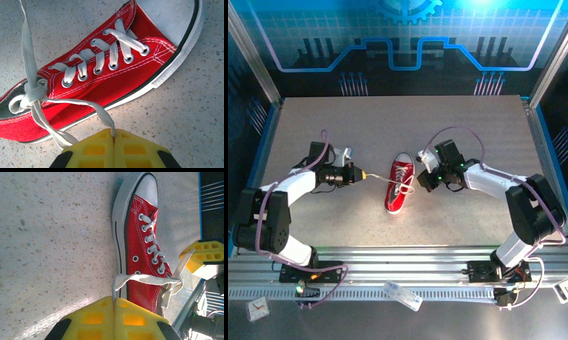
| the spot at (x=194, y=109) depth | 137 millimetres |
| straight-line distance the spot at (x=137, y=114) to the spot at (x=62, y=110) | 80 millimetres |
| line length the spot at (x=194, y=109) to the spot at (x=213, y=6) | 118 millimetres |
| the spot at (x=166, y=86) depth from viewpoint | 149 millimetres |
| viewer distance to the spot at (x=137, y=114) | 152 millimetres |
